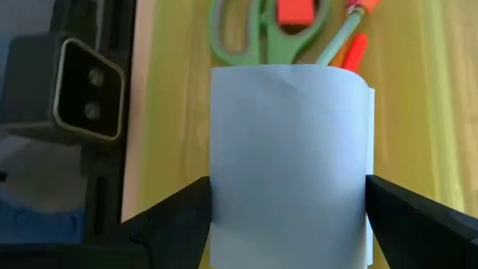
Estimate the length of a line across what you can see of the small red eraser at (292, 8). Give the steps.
Real size: about 2.2 cm
Opposite edges: (277, 8), (314, 8)
Size in the image = 314 - 277 = 37 px
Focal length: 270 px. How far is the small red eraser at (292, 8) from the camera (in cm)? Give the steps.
Distance = focal length * real size / size in the image = 270 * 2.2 / 37 = 16.1 cm
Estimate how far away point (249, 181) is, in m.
0.090
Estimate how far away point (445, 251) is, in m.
0.064
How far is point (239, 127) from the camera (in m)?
0.092
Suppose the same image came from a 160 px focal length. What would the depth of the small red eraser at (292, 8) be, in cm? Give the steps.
Distance = focal length * real size / size in the image = 160 * 2.2 / 37 = 9.5 cm
